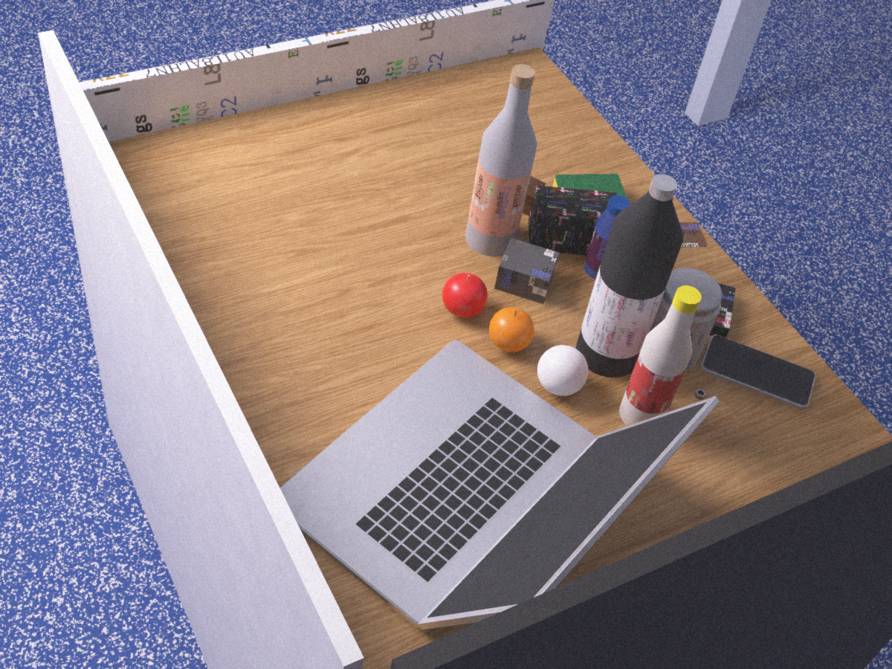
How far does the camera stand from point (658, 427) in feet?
4.32

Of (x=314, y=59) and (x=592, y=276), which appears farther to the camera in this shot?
(x=314, y=59)

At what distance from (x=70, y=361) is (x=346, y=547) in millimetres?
1240

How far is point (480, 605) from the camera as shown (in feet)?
3.86

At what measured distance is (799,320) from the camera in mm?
2667

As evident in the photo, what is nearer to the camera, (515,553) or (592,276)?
(515,553)

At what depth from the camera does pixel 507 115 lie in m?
1.52

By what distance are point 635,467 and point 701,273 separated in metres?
0.38

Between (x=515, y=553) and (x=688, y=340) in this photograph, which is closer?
(x=515, y=553)

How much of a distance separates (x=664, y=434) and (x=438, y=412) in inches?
12.32

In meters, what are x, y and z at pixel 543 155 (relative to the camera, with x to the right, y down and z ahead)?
(0.157, -0.289, 1.843)

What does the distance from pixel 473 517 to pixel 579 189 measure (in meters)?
0.56

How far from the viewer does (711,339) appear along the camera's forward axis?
5.260 feet

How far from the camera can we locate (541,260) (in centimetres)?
161.3

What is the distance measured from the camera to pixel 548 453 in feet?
4.70

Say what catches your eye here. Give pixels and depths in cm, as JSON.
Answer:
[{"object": "box", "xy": [526, 270], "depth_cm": 159.5}, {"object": "phone", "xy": [758, 372], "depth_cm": 157.2}]

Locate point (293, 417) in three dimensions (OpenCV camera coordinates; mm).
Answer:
(-192, 105, 1442)

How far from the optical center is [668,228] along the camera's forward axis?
4.479ft
